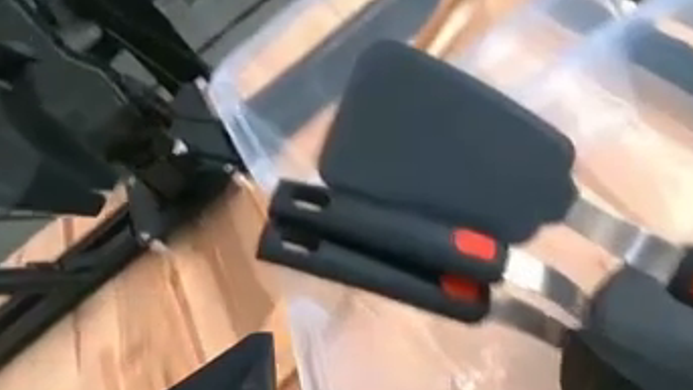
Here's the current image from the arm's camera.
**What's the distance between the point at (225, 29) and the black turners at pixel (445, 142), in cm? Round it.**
~288 cm.

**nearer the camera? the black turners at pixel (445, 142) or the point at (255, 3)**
The black turners at pixel (445, 142).

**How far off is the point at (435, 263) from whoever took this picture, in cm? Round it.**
~31 cm.

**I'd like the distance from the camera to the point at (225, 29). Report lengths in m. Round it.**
~3.04 m.

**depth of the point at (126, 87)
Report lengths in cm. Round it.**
~62 cm.

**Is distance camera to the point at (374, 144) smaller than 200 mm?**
No.

